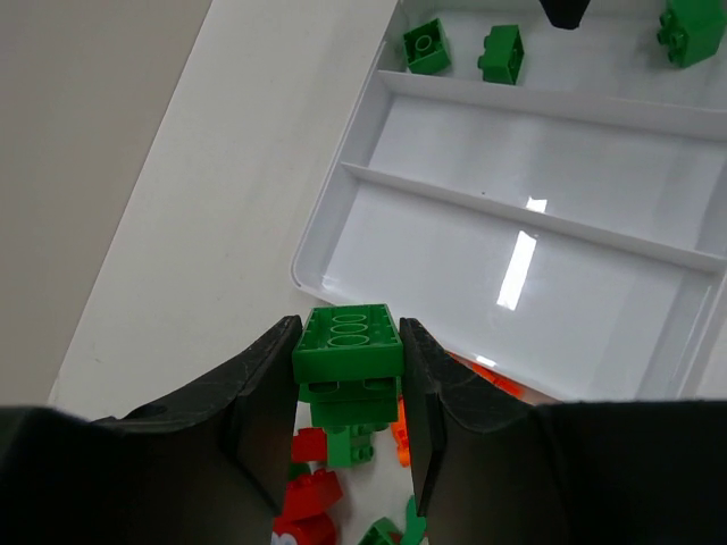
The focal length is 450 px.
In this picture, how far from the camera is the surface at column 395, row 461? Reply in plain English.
Roughly 32.3 cm from the viewpoint.
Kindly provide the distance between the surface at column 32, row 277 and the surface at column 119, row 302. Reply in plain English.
Somewhere around 9.1 cm.
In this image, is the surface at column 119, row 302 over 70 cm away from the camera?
No
